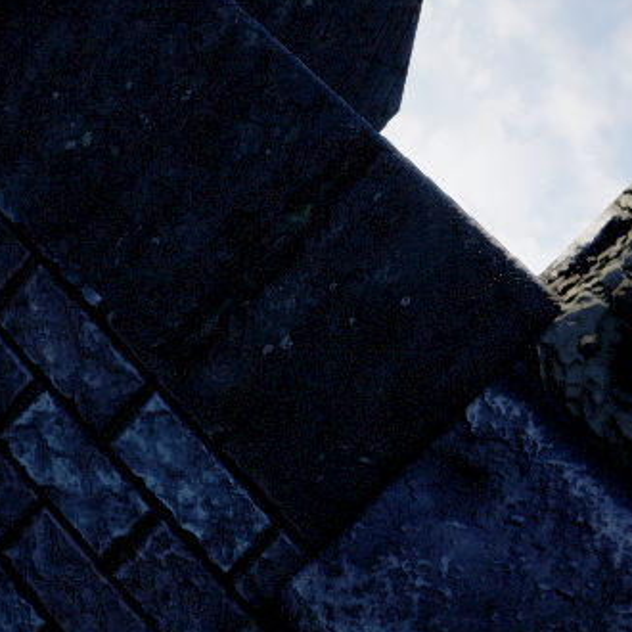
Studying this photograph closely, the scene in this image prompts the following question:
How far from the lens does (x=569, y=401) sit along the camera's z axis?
34.0 inches

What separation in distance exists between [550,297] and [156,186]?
0.69m

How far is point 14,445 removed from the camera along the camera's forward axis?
1.14 meters

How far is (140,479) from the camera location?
3.50 feet

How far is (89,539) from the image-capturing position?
1.08m

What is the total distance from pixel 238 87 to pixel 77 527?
0.82 meters

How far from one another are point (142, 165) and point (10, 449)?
0.57m

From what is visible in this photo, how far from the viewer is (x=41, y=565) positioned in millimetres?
1104

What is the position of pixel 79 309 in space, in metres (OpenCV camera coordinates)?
(-0.42, -0.01, 1.13)

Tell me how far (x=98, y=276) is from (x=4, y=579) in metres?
0.58

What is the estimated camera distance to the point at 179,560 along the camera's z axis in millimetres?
1034

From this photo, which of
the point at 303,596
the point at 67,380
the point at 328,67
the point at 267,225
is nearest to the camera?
the point at 303,596

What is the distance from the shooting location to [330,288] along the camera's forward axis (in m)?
1.01

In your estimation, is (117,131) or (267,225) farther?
(117,131)

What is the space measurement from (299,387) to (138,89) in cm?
60

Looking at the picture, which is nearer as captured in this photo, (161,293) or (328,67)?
(161,293)

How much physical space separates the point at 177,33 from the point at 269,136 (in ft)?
0.84

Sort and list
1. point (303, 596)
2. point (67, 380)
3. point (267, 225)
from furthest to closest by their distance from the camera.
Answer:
point (67, 380) → point (267, 225) → point (303, 596)

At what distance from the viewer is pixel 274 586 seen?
983mm

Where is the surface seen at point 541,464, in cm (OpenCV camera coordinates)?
(33, 22, 86)

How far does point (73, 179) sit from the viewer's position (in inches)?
45.6

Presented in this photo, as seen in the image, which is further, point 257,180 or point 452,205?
point 257,180

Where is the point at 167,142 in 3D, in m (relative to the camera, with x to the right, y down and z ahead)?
(-0.25, -0.29, 1.11)
